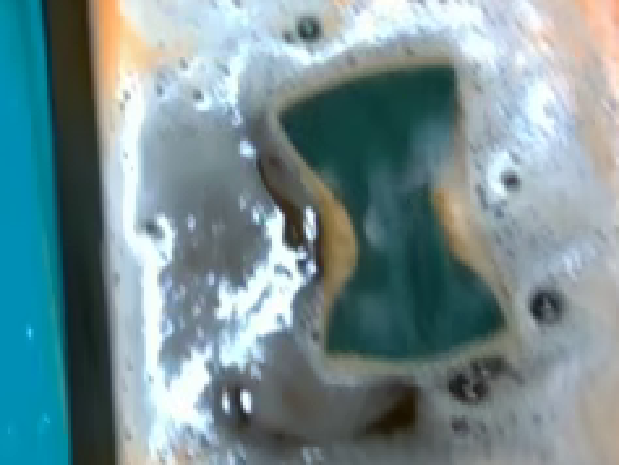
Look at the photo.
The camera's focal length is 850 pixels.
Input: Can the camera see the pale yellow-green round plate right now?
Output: no
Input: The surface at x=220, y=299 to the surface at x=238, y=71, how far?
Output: 3 in
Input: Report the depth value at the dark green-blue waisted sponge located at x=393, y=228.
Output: 10 in
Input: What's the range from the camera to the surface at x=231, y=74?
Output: 11 in
